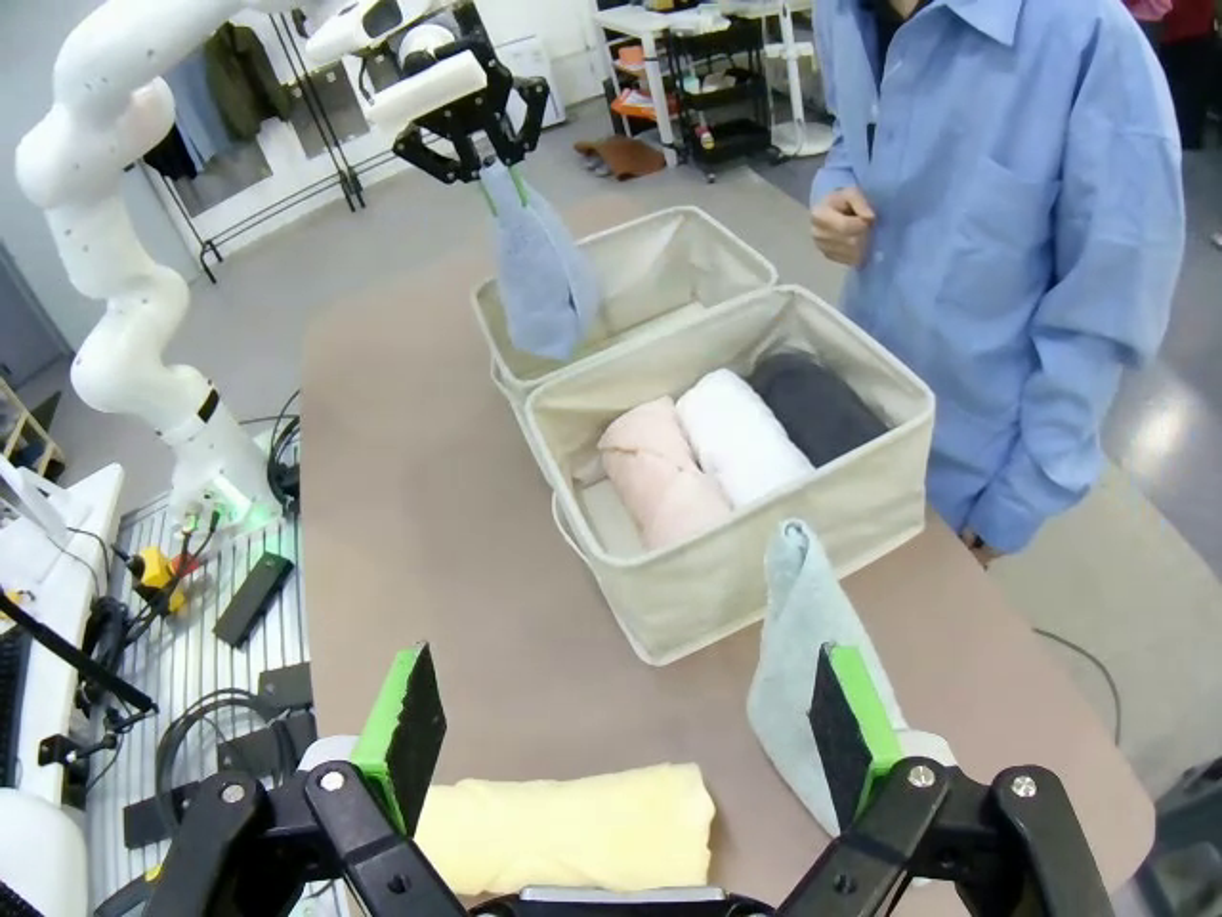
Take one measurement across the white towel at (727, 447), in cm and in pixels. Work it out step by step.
Real size ≈ 7.7 cm
Edges: (702, 467), (771, 414)
Apparent size = √((771 - 702)² + (467 - 414)²) = 87 px
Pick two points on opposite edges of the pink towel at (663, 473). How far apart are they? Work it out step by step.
Real size ≈ 7.0 cm
Edges: (621, 496), (693, 457)
Apparent size = √((693 - 621)² + (496 - 457)²) = 82 px
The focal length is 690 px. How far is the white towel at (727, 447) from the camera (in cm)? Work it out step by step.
Distance = focal length · real size / apparent size = 690 · 7.7 / 87 = 61.1 cm
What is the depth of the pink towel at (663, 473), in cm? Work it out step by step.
Distance = focal length · real size / apparent size = 690 · 7.0 / 82 = 58.9 cm
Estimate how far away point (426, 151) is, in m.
0.485
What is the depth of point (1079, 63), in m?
0.375
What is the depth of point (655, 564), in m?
0.455
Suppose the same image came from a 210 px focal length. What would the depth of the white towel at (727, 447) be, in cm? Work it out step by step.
Distance = focal length · real size / apparent size = 210 · 7.7 / 87 = 18.6 cm
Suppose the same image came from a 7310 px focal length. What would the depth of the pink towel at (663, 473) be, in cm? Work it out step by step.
Distance = focal length · real size / apparent size = 7310 · 7.0 / 82 = 624.0 cm
